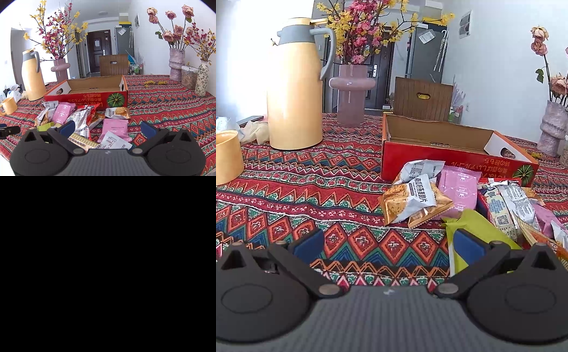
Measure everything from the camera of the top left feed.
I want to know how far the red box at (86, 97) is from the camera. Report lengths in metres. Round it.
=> 0.33
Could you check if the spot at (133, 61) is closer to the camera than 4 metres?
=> yes
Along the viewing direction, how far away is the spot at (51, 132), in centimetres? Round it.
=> 7
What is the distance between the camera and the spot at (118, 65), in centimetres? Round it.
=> 128
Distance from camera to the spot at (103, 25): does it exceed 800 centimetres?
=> no
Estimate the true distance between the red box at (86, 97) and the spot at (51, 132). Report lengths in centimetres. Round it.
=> 26
